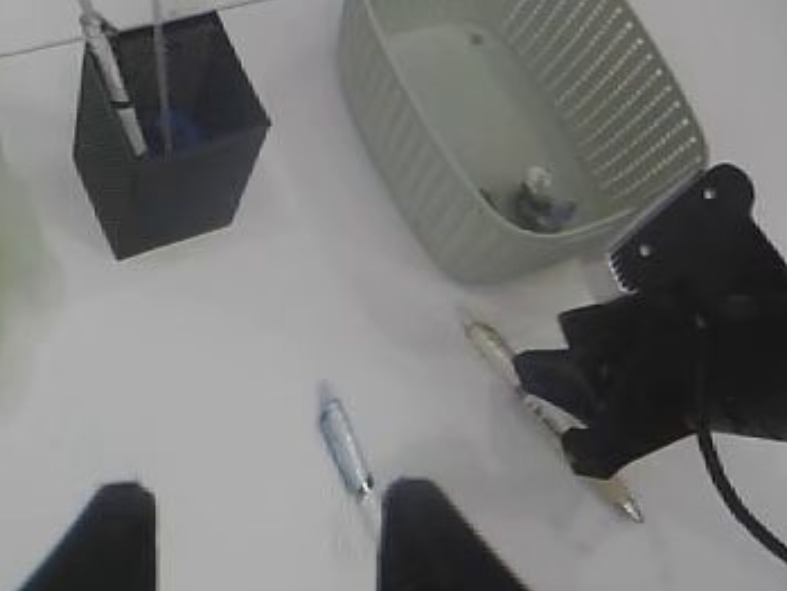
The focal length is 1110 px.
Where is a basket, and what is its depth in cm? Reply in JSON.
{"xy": [497, 57], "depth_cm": 74.3}
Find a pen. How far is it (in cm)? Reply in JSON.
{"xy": [497, 350], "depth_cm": 64.0}
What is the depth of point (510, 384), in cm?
63.8
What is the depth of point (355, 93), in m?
0.674
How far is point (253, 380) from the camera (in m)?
0.609
